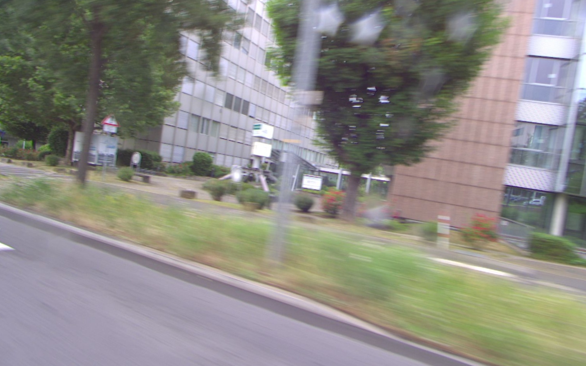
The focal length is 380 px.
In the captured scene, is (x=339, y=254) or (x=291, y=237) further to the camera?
(x=291, y=237)

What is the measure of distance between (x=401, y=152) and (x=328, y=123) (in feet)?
10.0

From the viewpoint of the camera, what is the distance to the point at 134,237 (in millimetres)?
7349

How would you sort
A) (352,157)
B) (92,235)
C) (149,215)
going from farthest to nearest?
(352,157)
(149,215)
(92,235)

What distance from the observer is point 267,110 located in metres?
50.8

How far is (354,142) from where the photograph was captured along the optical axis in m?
16.9

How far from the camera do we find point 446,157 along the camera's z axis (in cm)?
2166

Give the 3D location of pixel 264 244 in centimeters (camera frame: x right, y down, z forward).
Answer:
(-50, 105, 674)

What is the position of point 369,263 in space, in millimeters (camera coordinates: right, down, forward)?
(1156, 1157, 5636)

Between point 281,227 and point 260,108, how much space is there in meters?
44.9

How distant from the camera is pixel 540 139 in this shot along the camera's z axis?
2134 cm

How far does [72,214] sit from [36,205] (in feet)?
6.81

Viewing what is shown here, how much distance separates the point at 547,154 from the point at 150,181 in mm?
24411

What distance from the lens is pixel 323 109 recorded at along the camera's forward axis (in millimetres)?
14530

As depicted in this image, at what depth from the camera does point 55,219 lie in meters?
8.47

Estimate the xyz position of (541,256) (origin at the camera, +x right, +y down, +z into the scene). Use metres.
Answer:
(10.53, 2.97, 15.56)

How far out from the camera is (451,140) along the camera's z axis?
70.9 ft

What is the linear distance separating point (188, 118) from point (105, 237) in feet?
108

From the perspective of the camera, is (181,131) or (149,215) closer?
(149,215)

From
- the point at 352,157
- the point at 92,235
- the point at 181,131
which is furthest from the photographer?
the point at 181,131

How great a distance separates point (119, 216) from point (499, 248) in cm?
1534

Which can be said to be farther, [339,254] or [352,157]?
[352,157]

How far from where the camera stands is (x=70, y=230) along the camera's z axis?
7971mm
